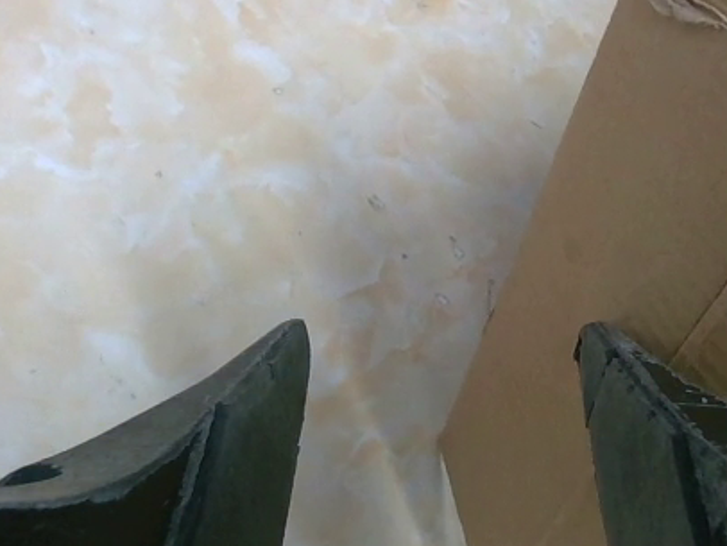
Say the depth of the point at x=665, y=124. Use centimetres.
12.5 centimetres
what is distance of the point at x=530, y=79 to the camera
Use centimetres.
34.8 centimetres
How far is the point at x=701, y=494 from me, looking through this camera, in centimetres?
7.7 centimetres
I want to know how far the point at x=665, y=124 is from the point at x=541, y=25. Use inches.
10.6 inches
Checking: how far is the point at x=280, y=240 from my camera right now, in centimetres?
26.4 centimetres
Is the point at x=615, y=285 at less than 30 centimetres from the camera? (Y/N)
Y
